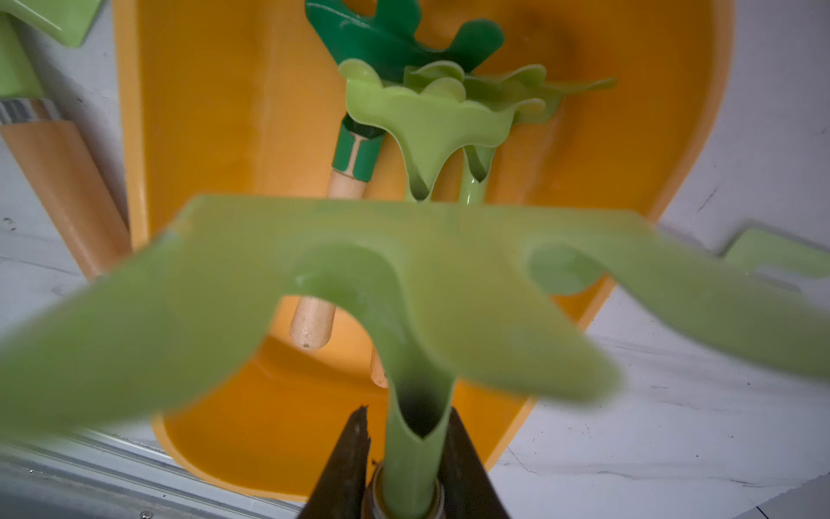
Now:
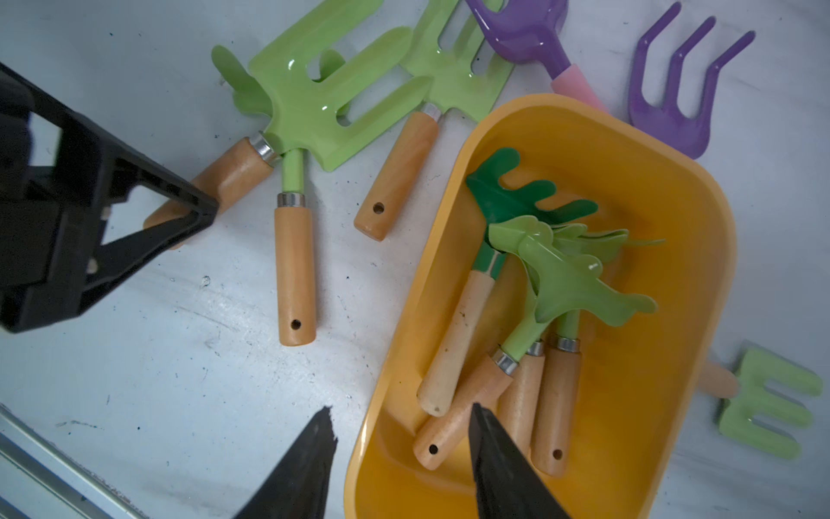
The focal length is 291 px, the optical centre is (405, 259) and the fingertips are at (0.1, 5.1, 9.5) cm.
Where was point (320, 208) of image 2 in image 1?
[87, 109]
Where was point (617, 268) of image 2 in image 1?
[557, 125]
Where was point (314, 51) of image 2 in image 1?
out of view
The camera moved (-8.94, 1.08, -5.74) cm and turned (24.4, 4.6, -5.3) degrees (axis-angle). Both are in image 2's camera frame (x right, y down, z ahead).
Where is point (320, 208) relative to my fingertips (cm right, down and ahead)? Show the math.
Same point in image 1: (87, 109)
Lens distortion: small
Corrected for the turn = (87, 109) rotated by (-24.4, -4.6, 5.3) degrees = (90, 211)
Parallax in x = 90 - 320 = -230 px
Pixels from centre = 90 - 405 = -315 px
Depth = (focal length * move right - pixels from centre * move ahead) / parallax = (291 * (-8.94) - (-315) * (-5.74)) / (-230) = (-2601.54 - 1808.1) / (-230) = -4409.64 / (-230) = 19.2 cm
Right of the camera: about -5.6 cm
Down from the camera: about -3.1 cm
From the fingertips = (right, down, depth) - fingertips = (-5.6, -3.1, 19.2) - (0.1, 5.1, 9.5) = (-5.7, -8.2, 9.7) cm
Would closing now pinch that exact spot? no
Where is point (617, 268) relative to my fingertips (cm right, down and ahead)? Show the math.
Same point in image 1: (557, 125)
Lens distortion: small
Corrected for the turn = (557, 125) rotated by (-24.4, -4.6, 5.3) degrees = (522, 271)
Parallax in x = 522 - 617 = -95 px
Pixels from centre = 522 - 405 = 117 px
Depth = (focal length * move right - pixels from centre * move ahead) / parallax = (291 * (-8.94) - 117 * (-5.74)) / (-95) = (-2601.54 - (-671.58)) / (-95) = -1929.96 / (-95) = 20.3 cm
Right of the camera = (x - centre x) * depth / focal length = (617 - 405) * 20.3 / 291 = 14.8 cm
Down from the camera = (y - centre y) * depth / focal length = (268 - 259) * 20.3 / 291 = 0.6 cm
From the fingertips = (right, down, depth) - fingertips = (14.8, 0.6, 20.3) - (0.1, 5.1, 9.5) = (14.7, -4.5, 10.8) cm
Would closing now pinch that exact spot? no
